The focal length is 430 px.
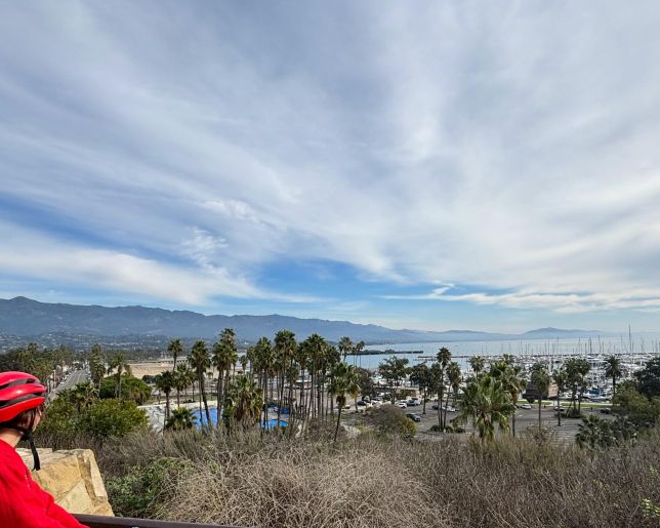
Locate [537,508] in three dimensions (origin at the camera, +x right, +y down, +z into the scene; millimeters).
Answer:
(2844, 3359, 5583)

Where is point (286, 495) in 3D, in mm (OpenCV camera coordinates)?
(-636, 3474, 6283)

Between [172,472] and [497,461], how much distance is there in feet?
22.6

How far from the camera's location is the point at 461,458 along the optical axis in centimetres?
945

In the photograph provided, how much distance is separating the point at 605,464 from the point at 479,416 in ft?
65.4

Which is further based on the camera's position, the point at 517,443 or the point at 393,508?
the point at 517,443

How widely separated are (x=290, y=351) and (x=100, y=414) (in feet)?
59.8

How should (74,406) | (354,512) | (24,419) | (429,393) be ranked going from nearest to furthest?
(24,419)
(354,512)
(74,406)
(429,393)

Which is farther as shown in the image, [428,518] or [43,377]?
[43,377]

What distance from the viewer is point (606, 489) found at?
560cm

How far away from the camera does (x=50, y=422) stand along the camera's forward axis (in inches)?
826

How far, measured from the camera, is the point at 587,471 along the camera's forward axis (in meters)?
6.80

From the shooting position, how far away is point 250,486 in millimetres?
6453

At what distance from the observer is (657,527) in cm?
467

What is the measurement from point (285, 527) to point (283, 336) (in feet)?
109

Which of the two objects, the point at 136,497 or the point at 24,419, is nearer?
the point at 24,419

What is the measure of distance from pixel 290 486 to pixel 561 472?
15.3 ft

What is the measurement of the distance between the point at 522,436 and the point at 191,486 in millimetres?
9761

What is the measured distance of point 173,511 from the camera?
641 cm

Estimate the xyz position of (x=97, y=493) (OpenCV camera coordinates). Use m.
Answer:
(-2.79, 2.80, 5.23)

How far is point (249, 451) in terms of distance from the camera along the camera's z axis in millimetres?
9461

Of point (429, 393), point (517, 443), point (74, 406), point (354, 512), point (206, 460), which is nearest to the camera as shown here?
point (354, 512)

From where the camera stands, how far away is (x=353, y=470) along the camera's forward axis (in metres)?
6.79
